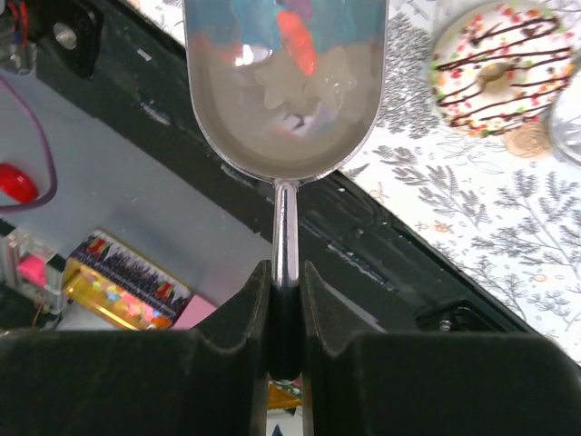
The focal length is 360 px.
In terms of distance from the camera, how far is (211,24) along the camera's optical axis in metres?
0.124

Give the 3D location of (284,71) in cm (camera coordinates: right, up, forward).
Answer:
(-0.2, 5.4, 12.6)

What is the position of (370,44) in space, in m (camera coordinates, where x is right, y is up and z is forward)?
(0.029, 0.063, 0.127)

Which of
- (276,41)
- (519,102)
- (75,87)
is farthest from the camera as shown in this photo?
(75,87)

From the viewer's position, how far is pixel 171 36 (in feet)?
0.884

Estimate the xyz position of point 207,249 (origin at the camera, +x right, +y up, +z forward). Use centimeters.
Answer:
(-10.5, -3.4, 45.1)

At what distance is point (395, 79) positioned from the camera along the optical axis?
23.3cm

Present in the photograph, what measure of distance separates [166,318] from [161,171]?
239 mm

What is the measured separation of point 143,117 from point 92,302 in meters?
0.413

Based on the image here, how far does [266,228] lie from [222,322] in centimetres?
30.0

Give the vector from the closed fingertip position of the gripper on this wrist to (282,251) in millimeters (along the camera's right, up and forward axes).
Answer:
(-1, 10, -32)

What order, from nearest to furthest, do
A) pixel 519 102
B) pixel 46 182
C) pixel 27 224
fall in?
pixel 519 102
pixel 46 182
pixel 27 224

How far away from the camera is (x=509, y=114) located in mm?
194

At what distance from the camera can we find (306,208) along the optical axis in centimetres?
34.5

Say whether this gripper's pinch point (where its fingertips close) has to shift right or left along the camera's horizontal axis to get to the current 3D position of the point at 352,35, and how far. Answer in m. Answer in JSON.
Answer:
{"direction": "right", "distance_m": 0.023}

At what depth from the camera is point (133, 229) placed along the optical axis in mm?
480

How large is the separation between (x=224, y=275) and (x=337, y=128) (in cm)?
37.9

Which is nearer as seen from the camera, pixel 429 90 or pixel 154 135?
pixel 429 90

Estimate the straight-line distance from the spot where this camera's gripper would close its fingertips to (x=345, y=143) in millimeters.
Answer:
55

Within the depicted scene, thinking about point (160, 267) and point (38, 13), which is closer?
point (38, 13)

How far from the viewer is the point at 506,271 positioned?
0.312 m

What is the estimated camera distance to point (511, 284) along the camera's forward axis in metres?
0.320

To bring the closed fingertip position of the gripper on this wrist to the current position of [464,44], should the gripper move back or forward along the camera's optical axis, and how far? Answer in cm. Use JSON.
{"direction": "forward", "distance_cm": 3.2}

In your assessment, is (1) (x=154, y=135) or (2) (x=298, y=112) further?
(1) (x=154, y=135)

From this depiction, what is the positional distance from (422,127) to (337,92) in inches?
5.60

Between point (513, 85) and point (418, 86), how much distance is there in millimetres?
59

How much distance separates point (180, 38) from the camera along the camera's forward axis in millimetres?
264
